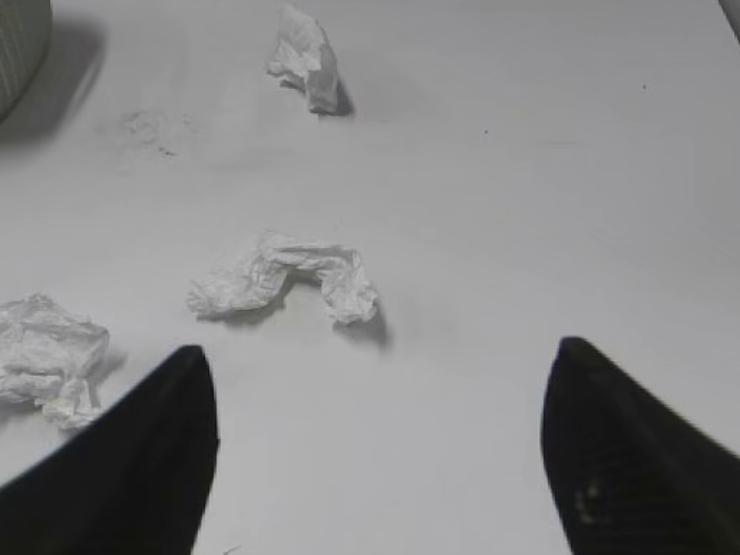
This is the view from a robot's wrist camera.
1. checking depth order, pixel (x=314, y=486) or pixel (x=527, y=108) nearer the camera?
Pixel (x=314, y=486)
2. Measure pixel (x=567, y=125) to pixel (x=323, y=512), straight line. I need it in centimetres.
Around 29.7 cm
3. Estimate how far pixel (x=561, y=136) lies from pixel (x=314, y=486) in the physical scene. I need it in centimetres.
Around 27.7 cm
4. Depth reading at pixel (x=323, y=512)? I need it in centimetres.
Around 31.1 cm
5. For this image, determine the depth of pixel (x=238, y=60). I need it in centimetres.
Around 50.2 cm
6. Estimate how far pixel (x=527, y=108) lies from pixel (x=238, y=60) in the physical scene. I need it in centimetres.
Around 20.6 cm
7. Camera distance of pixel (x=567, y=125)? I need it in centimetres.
Around 46.5 cm
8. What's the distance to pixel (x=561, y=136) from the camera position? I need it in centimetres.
Around 45.8 cm
